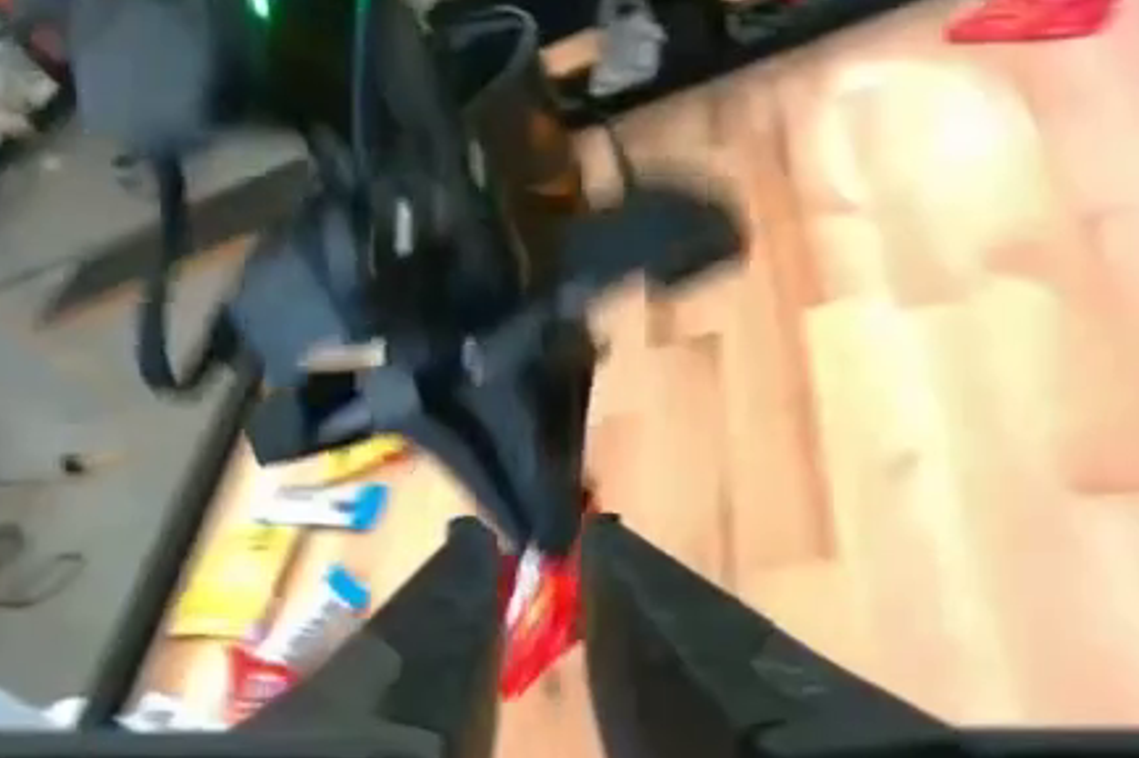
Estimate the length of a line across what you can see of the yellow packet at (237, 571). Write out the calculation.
Actual size ~ 7.3 cm
Endpoints: (212, 634), (257, 525)
Apparent size = sqrt((257 - 212)**2 + (634 - 525)**2) = 118 px
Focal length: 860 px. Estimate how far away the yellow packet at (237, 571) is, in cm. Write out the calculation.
Distance from the camera = focal length * actual size / apparent size = 860 * 7.3 / 118 = 53.2 cm
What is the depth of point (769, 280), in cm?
48.2
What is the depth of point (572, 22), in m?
0.838
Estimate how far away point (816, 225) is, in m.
0.492
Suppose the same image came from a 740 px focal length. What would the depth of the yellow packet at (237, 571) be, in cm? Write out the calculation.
Distance from the camera = focal length * actual size / apparent size = 740 * 7.3 / 118 = 45.8 cm
